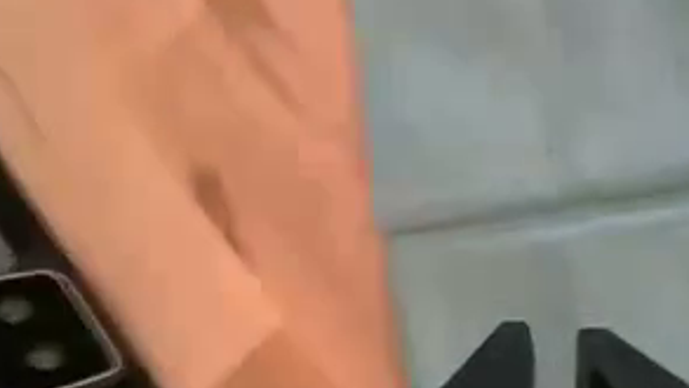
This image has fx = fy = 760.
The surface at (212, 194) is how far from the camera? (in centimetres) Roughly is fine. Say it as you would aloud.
Twenty-five centimetres
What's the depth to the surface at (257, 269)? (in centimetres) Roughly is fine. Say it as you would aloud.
Twenty-four centimetres
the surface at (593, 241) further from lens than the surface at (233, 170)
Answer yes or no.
No
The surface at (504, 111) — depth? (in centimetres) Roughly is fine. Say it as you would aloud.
Twenty centimetres
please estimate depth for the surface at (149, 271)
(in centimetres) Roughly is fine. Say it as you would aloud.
Twenty-six centimetres
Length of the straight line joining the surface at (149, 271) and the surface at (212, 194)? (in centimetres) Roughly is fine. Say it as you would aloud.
Four centimetres
